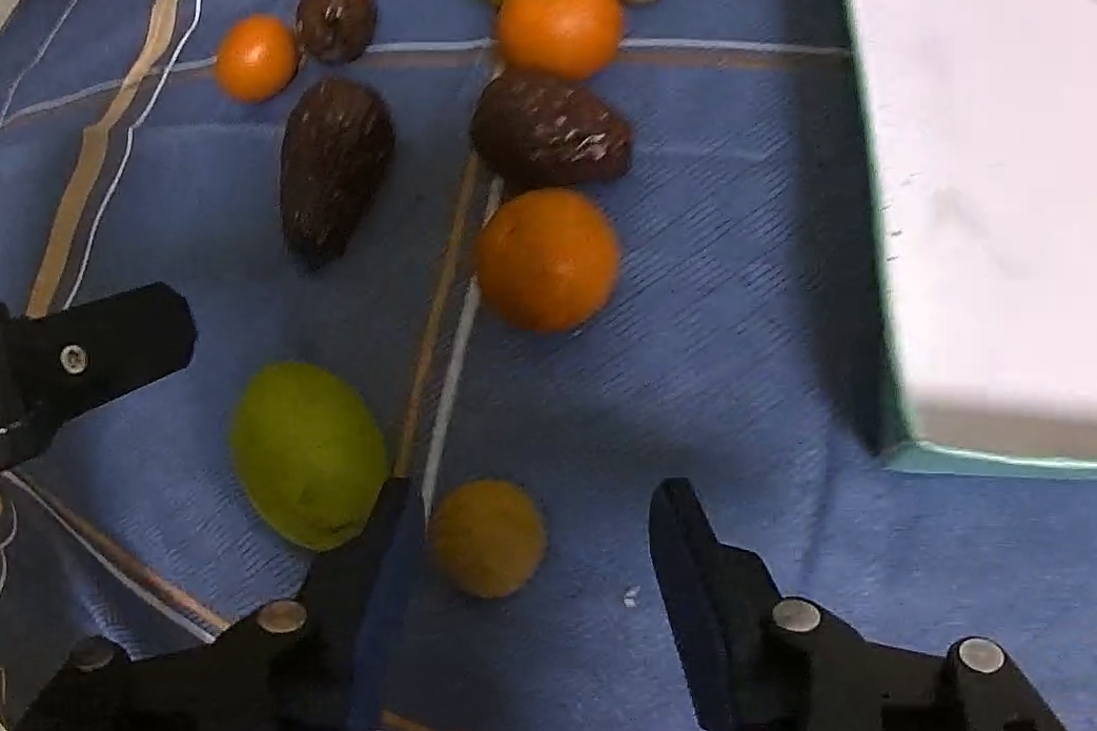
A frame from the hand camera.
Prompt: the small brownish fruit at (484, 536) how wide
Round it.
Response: Around 3 centimeters across.

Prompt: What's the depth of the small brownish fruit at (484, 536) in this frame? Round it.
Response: Somewhere near 14 centimeters.

